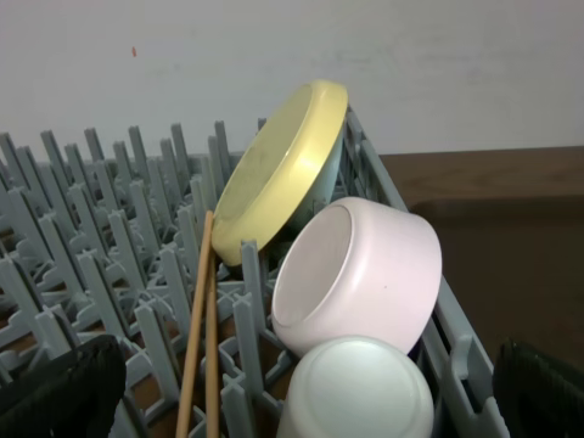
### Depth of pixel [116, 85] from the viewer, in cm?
56.4 cm

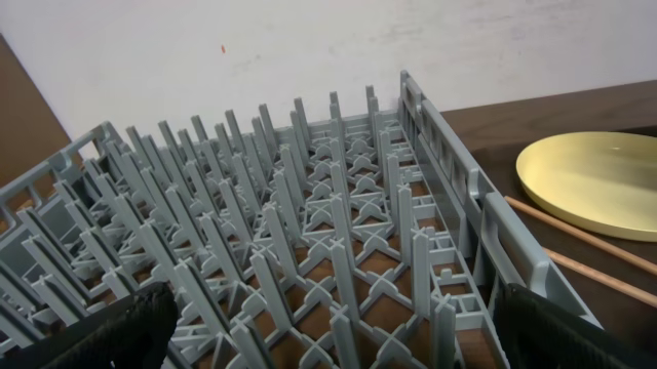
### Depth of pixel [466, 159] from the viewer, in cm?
25.6 cm

